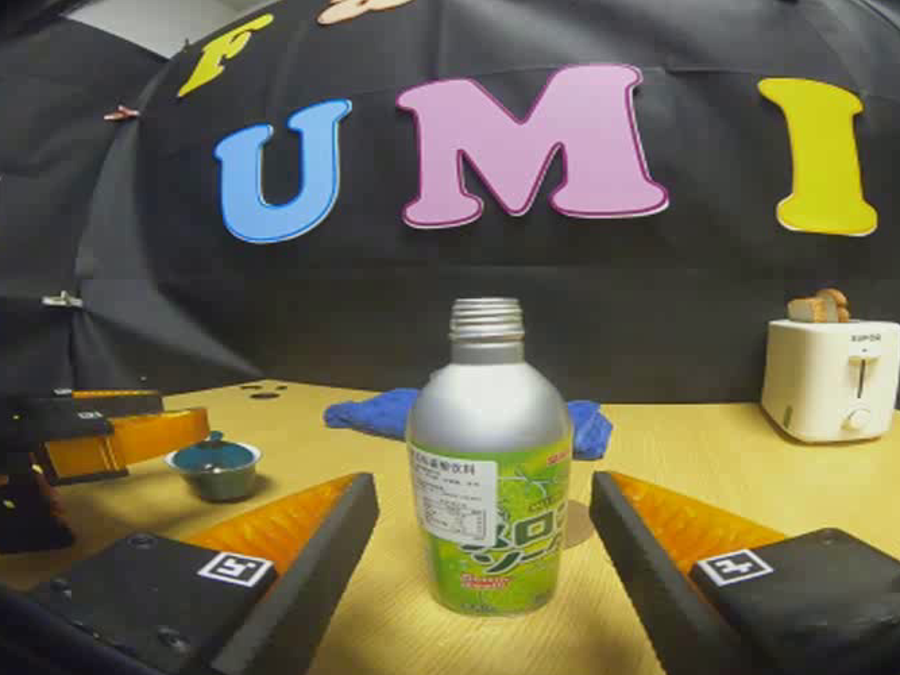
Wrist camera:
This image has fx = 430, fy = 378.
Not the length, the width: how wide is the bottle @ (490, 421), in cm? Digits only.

6.1

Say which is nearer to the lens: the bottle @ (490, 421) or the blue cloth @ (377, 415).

bottle

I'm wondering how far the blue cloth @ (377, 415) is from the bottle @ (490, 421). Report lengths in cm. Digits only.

40.3

